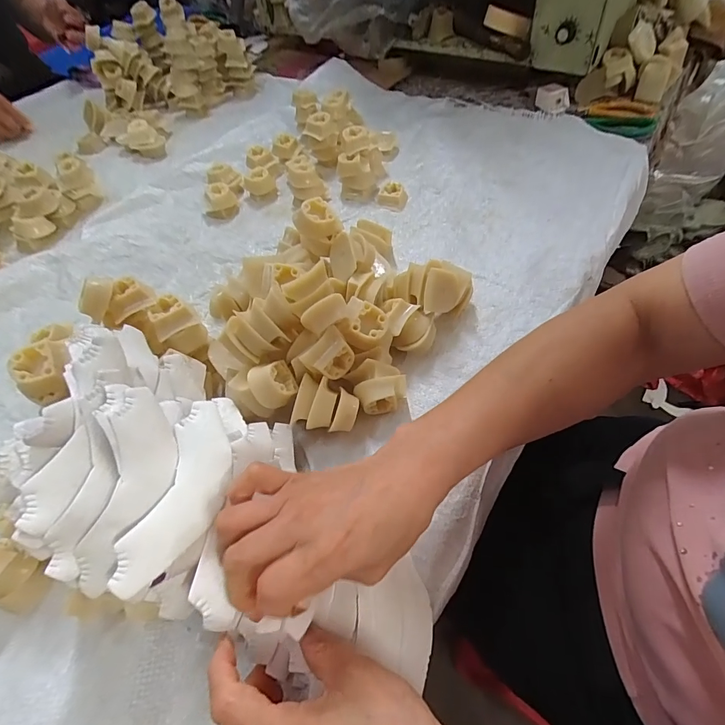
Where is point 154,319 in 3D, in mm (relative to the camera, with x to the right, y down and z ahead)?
(-178, -36, 363)

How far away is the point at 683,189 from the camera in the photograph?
3.254ft

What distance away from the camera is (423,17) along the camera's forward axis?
2.455 ft

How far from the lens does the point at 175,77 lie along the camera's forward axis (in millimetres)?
758

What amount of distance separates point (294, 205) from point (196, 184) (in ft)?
0.535

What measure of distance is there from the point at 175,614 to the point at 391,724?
0.136 metres

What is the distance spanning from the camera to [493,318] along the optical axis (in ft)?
1.355

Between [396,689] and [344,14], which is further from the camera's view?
[344,14]

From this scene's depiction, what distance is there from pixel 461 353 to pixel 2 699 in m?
0.419

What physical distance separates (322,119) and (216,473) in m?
0.534

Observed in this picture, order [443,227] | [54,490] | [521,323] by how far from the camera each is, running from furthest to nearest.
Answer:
[443,227] > [521,323] > [54,490]

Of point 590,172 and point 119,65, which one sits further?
point 119,65

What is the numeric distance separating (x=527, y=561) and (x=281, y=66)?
103.0cm

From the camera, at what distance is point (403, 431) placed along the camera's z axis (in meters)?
0.256

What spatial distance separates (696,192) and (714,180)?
0.057 metres

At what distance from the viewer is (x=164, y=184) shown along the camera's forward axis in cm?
62.7

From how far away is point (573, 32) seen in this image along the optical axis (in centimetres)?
61.8

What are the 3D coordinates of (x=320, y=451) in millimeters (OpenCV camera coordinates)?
(-35, 78, 349)

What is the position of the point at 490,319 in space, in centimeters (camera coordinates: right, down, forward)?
(13.4, -4.4, 41.3)

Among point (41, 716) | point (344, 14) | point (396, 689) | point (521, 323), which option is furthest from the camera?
point (344, 14)

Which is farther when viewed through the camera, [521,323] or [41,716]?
[521,323]

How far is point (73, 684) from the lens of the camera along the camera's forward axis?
265mm

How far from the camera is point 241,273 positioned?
41.0cm
